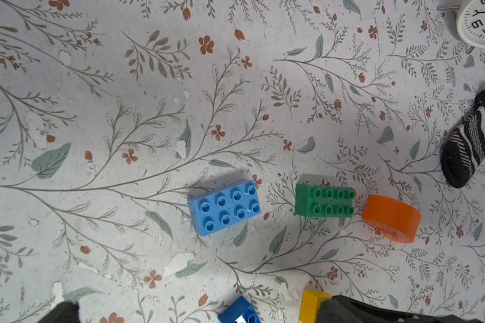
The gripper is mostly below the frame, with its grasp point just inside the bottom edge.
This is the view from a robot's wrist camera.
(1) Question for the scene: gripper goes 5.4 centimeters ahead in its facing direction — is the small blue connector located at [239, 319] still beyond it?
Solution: Yes
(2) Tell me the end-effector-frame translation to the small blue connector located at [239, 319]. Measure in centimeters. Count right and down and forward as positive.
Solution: (3.2, 13.6, 9.2)
